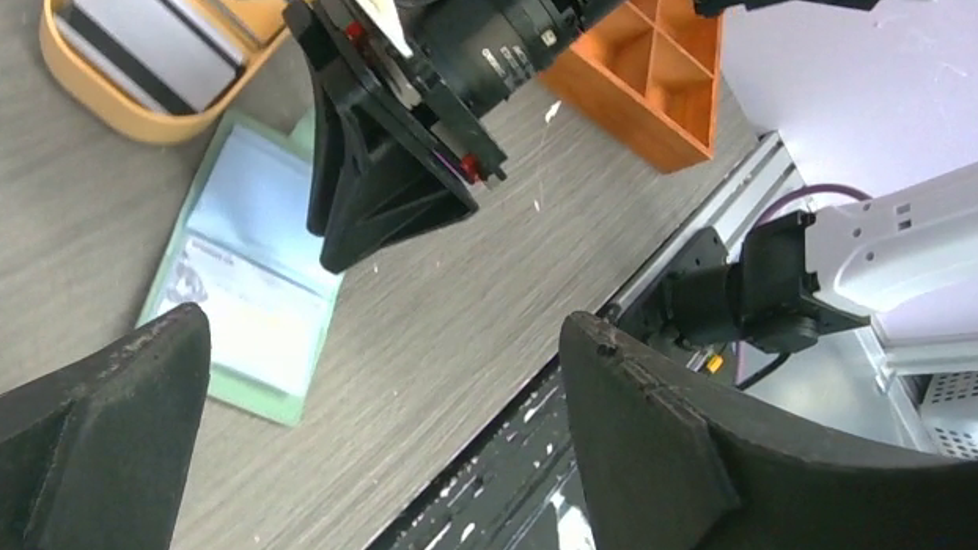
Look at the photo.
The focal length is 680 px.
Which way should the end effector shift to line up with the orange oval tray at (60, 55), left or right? left
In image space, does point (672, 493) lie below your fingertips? yes
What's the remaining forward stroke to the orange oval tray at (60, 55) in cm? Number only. 19.4
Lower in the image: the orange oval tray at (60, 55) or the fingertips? the fingertips
